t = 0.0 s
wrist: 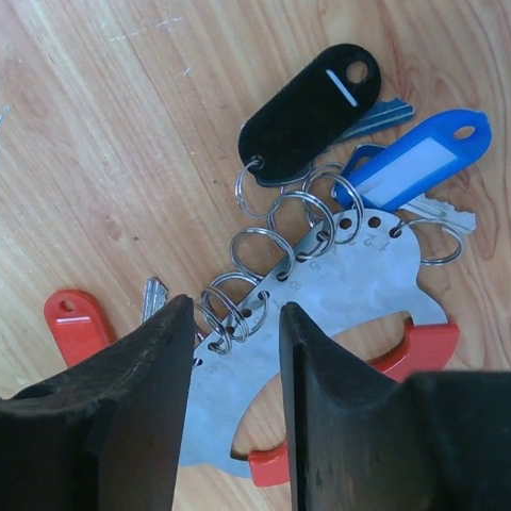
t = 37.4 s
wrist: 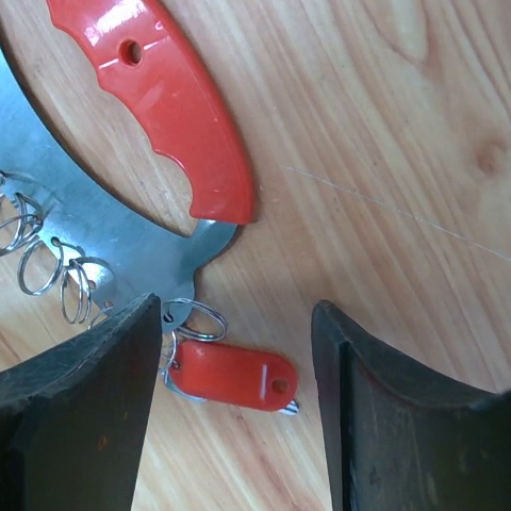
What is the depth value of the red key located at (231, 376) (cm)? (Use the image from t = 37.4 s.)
Roughly 16.8cm.
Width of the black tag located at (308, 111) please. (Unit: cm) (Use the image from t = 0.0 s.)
2.2cm, roughly.
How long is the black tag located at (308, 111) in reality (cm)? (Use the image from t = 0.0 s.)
That's around 4.9cm.
